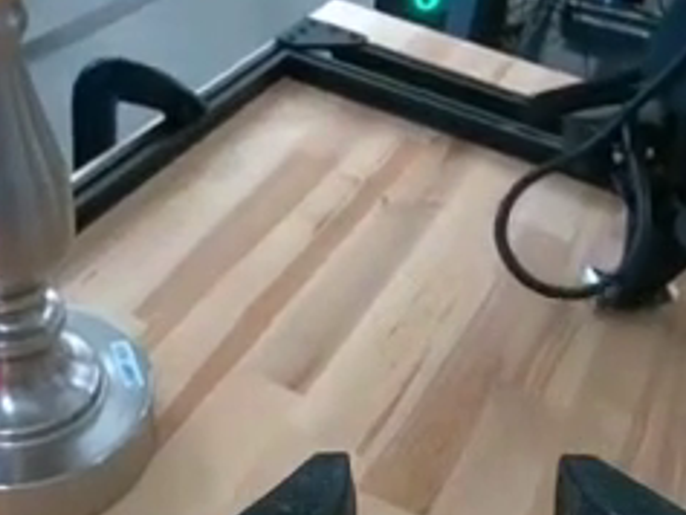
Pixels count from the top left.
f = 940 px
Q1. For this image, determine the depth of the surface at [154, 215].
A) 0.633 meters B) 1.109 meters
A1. A

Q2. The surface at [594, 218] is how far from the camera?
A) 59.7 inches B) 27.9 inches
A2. B

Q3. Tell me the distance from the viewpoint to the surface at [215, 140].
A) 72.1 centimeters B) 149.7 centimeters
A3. A

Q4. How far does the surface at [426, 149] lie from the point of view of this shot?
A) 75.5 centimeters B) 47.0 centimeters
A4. A

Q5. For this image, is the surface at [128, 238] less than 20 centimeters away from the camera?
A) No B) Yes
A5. A

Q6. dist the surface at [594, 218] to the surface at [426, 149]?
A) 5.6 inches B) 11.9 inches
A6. A

